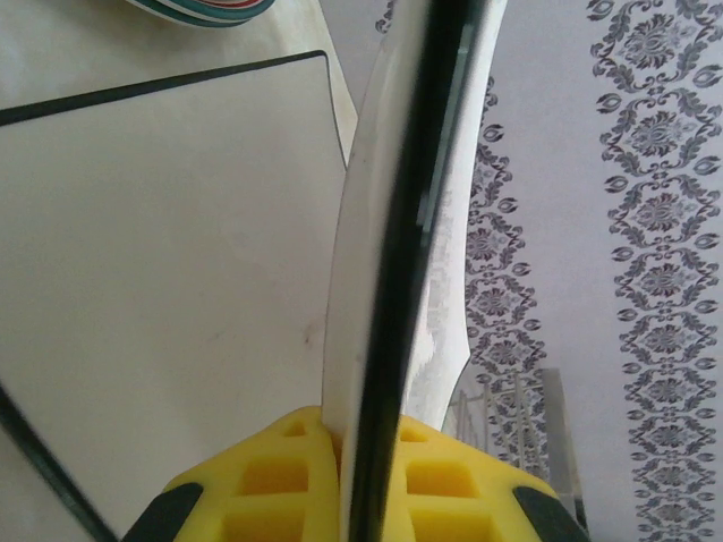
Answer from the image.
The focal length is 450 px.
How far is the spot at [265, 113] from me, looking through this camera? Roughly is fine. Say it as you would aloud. Twenty-three centimetres.
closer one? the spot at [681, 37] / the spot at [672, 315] The spot at [681, 37].
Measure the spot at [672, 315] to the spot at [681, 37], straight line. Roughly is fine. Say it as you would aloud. Twenty-one centimetres.
